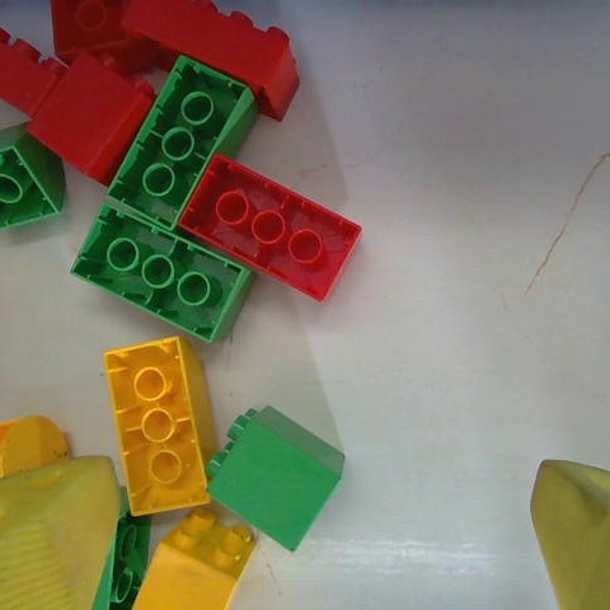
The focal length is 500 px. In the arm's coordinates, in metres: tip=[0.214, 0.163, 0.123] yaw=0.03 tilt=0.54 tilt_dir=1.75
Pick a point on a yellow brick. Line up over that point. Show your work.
Yellow brick: at (165, 432)
Where the gripper would land: (351, 405)
Offset right in the picture ~ -0.071 m
Offset up in the picture ~ -0.010 m
Picture right, in the arm's axes = (cos(yaw), sin(yaw)) = (cos(0.03), sin(0.03)) = (1.000, 0.030)
Picture up, in the arm's axes = (-sin(yaw), cos(yaw)) = (-0.030, 1.000)
Move = offset right * picture right + offset up * picture up = -0.071 * (1.000, 0.030) + (-0.010) * (-0.030, 1.000) = (-0.071, -0.012) m
Target = tip + move = (0.214, 0.163) + (-0.071, -0.012) = (0.143, 0.151) m
Length of the move = sqrt((-0.071)**2 + (-0.012)**2) = 0.072 m
Already lined up (within 0.02 m)? 0.072 >= 0.02, so no
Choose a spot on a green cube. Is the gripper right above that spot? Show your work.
Green cube: at (276, 475)
Where the gripper would land: (351, 405)
Offset right in the picture ~ -0.025 m
Offset up in the picture ~ -0.021 m
Picture right, in the arm's axes = (cos(yaw), sin(yaw)) = (cos(0.03), sin(0.03)) = (1.000, 0.030)
Picture up, in the arm's axes = (-sin(yaw), cos(yaw)) = (-0.030, 1.000)
Move = offset right * picture right + offset up * picture up = -0.025 * (1.000, 0.030) + (-0.021) * (-0.030, 1.000) = (-0.024, -0.022) m
Target = tip + move = (0.214, 0.163) + (-0.024, -0.022) = (0.190, 0.141) m
Length of the move = sqrt((-0.024)**2 + (-0.022)**2) = 0.033 m
Lined up (within 0.02 m)? 0.033 >= 0.02, so no
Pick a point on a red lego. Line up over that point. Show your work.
Red lego: at (278, 231)
Where the gripper would land: (351, 405)
Offset right in the picture ~ -0.027 m
Offset up in the picture ~ 0.068 m
Picture right, in the arm's axes = (cos(yaw), sin(yaw)) = (cos(0.03), sin(0.03)) = (1.000, 0.030)
Picture up, in the arm's axes = (-sin(yaw), cos(yaw)) = (-0.030, 1.000)
Move = offset right * picture right + offset up * picture up = -0.027 * (1.000, 0.030) + 0.068 * (-0.030, 1.000) = (-0.029, 0.067) m
Target = tip + move = (0.214, 0.163) + (-0.029, 0.067) = (0.185, 0.230) m
Length of the move = sqrt((-0.029)**2 + 0.067**2) = 0.073 m
Already lined up (within 0.02 m)? 0.073 >= 0.02, so no
